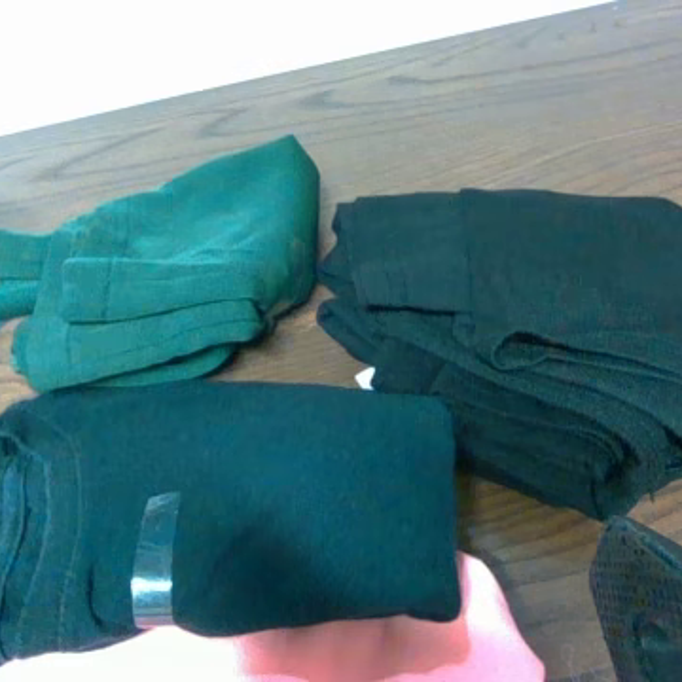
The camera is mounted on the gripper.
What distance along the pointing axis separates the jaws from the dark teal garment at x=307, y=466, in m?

0.09 metres.

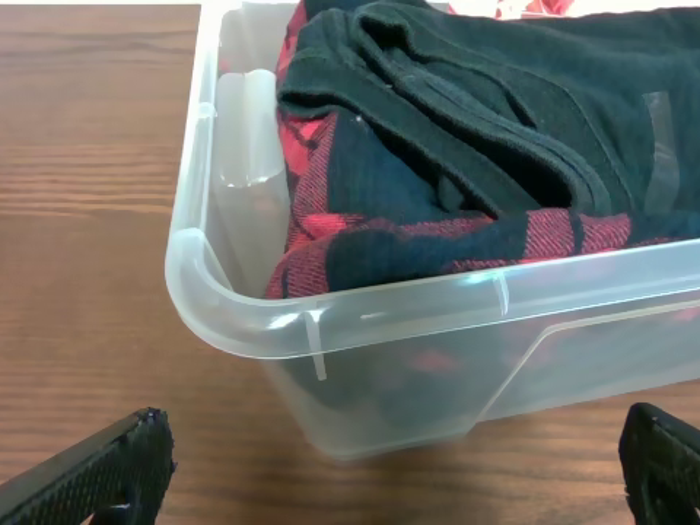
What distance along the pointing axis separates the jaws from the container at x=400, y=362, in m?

0.04 metres.

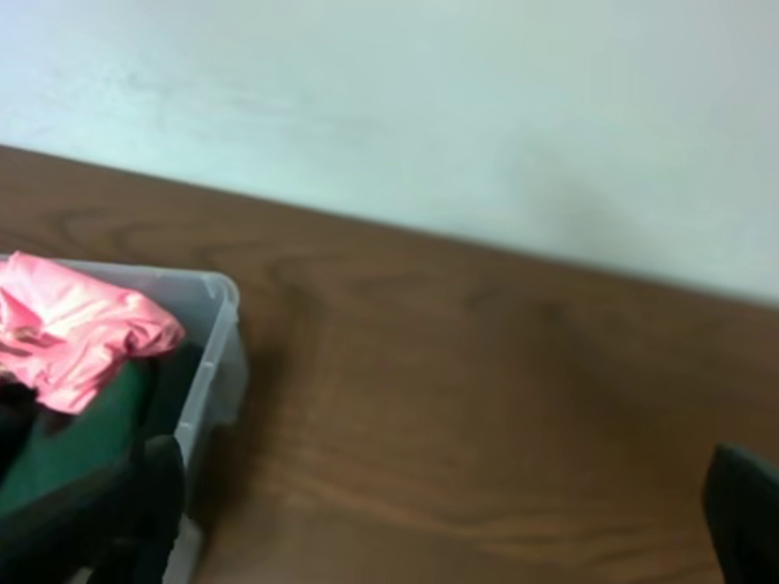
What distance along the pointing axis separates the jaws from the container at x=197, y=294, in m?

0.35 metres.

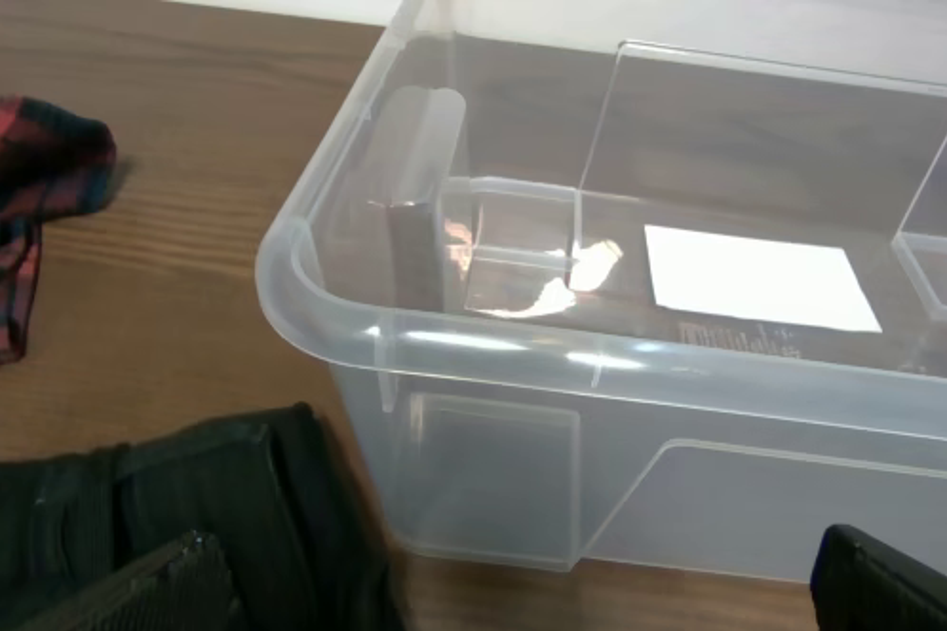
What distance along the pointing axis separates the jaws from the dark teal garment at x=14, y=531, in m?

0.08 metres.

